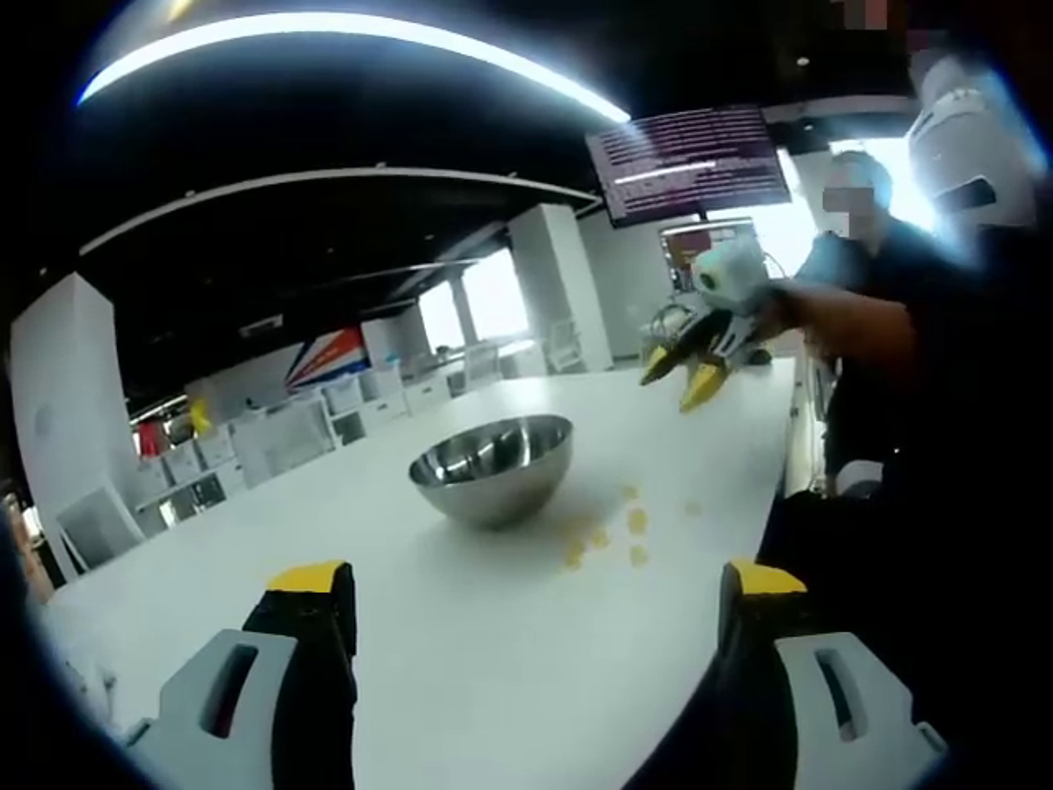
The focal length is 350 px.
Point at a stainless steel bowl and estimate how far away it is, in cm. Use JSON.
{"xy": [514, 484], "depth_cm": 31.9}
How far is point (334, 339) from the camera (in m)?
5.837
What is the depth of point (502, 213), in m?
4.330
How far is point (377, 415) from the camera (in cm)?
240.3
